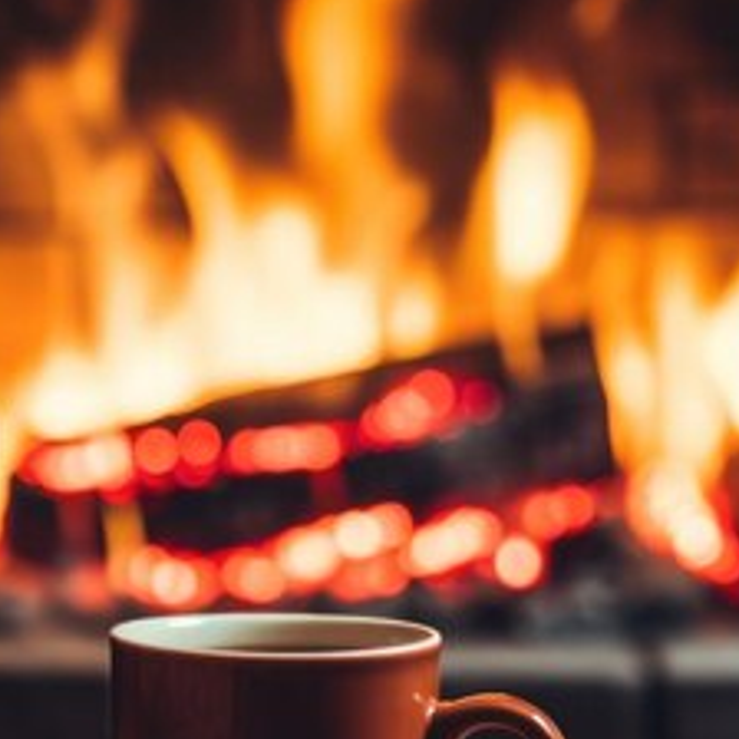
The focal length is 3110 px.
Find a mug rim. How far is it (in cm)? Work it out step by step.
Position in the image: (285, 618)
Edge pixels: (107, 635), (440, 638)
Size in pixels = sqrt((440 - 107)^2 + (638 - 635)^2) = 333 px
True size ≈ 8.7 cm
Depth = focal length * true size / size in pixels = 3110 * 8.7 / 333 = 81.3 cm
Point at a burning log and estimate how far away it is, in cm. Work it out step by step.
Position in the image: (324, 473)
Edge pixels: (8, 526), (602, 433)
Size in pixels = sqrt((602 - 8)^2 + (526 - 433)^2) = 601 px
True size ≈ 32.4 cm
Depth = focal length * true size / size in pixels = 3110 * 32.4 / 601 = 167.7 cm
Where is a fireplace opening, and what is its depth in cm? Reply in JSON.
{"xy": [387, 199], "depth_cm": 186.9}
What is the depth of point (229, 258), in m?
1.86
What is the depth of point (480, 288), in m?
1.85
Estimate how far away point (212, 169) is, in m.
1.87
